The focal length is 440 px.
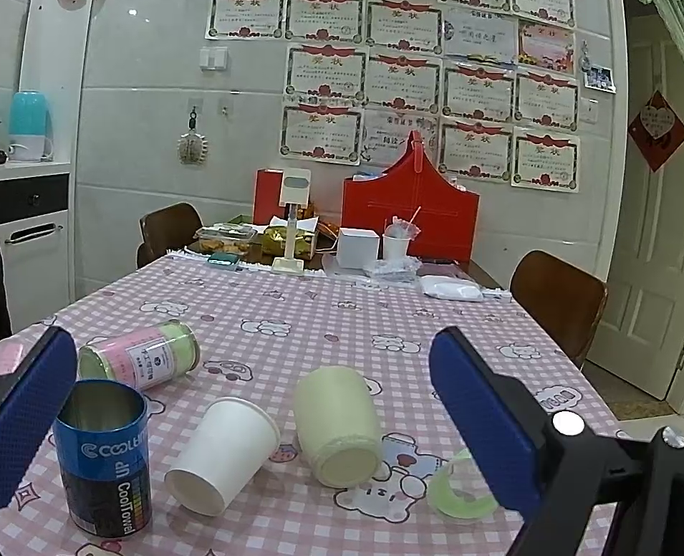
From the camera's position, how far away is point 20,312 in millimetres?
1297

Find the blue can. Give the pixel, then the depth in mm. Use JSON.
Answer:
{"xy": [104, 458], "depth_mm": 229}

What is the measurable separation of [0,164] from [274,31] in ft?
3.52

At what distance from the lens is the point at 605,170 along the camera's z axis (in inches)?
56.33

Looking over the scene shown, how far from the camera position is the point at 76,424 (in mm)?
262

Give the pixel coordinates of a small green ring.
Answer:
(460, 486)

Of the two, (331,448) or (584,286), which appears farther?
(584,286)

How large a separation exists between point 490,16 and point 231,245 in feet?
3.86

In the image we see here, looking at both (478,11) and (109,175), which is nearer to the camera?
(478,11)

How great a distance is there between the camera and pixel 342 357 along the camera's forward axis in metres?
0.63

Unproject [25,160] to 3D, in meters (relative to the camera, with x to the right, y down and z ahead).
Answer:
(-1.185, -0.413, 1.317)

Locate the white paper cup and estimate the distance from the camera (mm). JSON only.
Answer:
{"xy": [220, 456], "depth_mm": 311}

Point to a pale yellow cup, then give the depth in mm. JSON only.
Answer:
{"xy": [339, 425], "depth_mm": 361}

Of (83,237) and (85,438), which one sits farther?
(83,237)

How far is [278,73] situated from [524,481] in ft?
4.95

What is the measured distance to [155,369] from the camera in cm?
44.1

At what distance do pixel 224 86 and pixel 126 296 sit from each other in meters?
0.98

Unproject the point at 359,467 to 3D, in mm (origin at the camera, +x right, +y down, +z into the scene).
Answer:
(21, 162, 356)

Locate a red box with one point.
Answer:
(410, 208)

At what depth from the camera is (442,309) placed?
0.88 meters

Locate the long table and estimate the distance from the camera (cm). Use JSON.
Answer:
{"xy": [397, 332], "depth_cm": 75.2}

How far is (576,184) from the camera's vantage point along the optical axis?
4.754 feet

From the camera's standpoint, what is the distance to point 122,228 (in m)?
1.54
